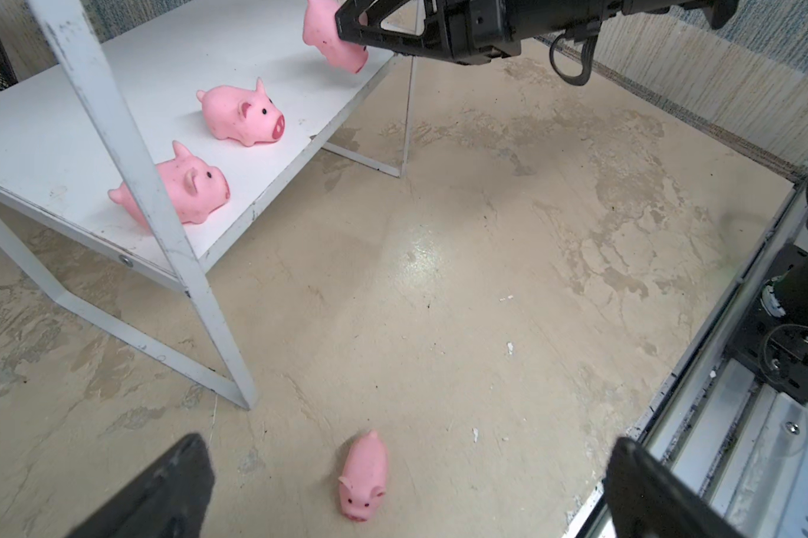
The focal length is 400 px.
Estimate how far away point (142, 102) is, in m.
0.266
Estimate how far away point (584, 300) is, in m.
0.401
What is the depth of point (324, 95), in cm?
29.1
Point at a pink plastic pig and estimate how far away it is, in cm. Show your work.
Position in the image: (240, 114)
Endpoints: (206, 121), (276, 108)
Span in pixels = √((276 - 206)² + (121 - 108)²) = 71 px
Physical span ≈ 4.1 cm
Depth = focal length · physical span / span in pixels = 400 · 4.1 / 71 = 23.1 cm
